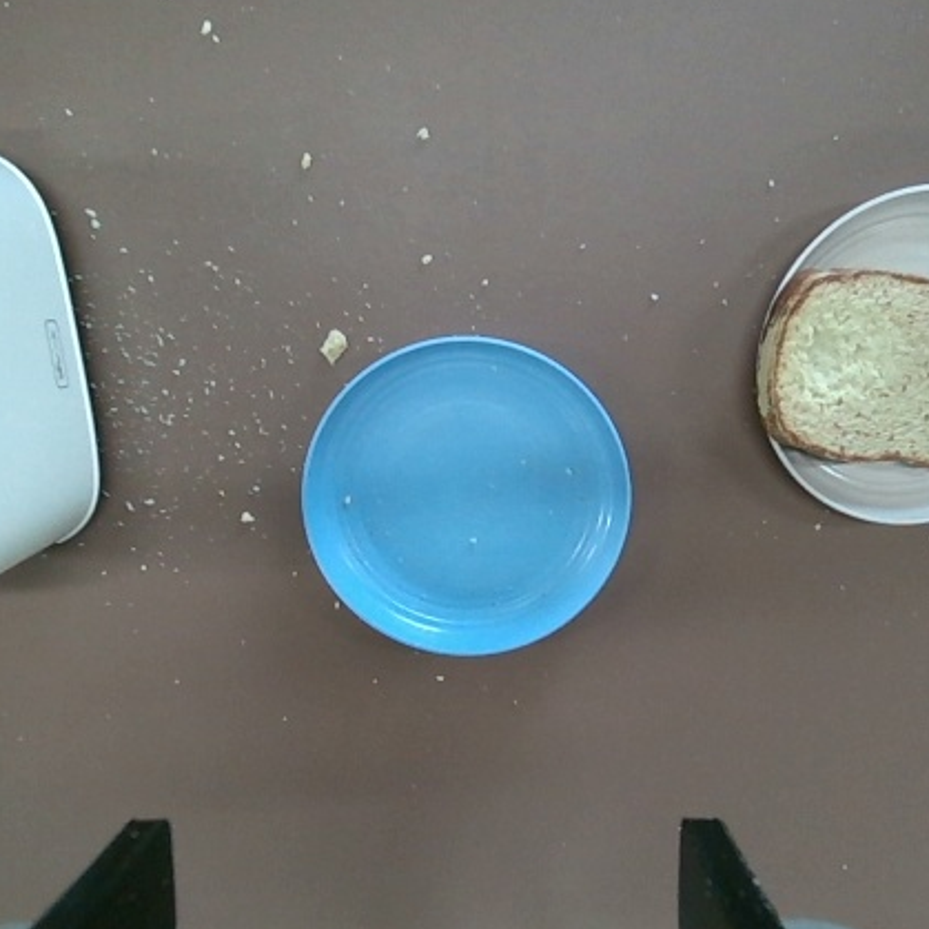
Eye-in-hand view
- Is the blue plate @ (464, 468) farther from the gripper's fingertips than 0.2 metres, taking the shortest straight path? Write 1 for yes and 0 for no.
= 1
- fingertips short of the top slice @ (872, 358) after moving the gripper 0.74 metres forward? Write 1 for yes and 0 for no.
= 0
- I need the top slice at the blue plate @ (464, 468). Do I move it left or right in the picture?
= left
